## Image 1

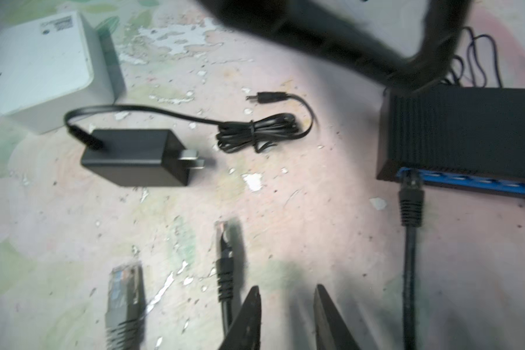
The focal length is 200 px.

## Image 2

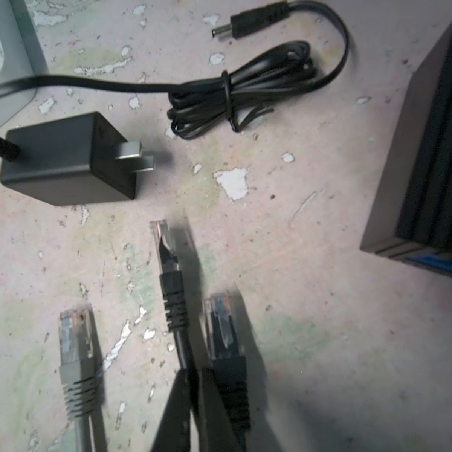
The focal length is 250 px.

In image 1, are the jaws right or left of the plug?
Right
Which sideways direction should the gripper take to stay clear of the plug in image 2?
Right
